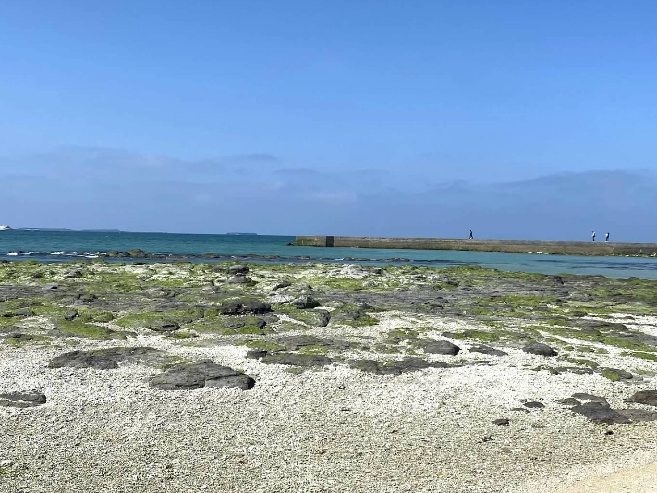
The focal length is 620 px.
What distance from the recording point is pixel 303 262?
54865 mm

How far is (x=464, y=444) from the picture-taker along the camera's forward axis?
851cm

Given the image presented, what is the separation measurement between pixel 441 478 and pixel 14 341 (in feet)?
36.4

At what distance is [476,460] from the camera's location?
26.0 feet

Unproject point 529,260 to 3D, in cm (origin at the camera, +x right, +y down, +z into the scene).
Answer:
(2034, 148, 6152)

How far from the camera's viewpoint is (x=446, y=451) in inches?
324

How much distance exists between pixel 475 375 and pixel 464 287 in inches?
710

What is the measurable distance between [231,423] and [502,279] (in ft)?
91.1

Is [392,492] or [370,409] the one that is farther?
[370,409]

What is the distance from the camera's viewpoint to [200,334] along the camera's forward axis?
633 inches

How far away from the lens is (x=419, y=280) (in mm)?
32564

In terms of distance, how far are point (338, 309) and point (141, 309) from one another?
6.23 m

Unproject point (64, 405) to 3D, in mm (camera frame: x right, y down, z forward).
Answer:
(-4137, 2515, 10039)

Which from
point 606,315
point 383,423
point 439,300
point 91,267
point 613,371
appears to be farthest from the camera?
point 91,267

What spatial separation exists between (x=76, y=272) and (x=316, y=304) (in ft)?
57.5

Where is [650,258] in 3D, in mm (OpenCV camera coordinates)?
(39094, 1486, 72856)

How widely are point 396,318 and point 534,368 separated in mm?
7016

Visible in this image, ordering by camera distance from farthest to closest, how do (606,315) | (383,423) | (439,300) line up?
(439,300) → (606,315) → (383,423)

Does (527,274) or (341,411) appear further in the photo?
(527,274)

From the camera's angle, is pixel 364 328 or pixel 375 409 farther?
pixel 364 328

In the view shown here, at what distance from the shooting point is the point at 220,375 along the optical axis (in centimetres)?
1174

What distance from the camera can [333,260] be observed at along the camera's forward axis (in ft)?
195

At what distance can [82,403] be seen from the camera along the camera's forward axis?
10.2 meters
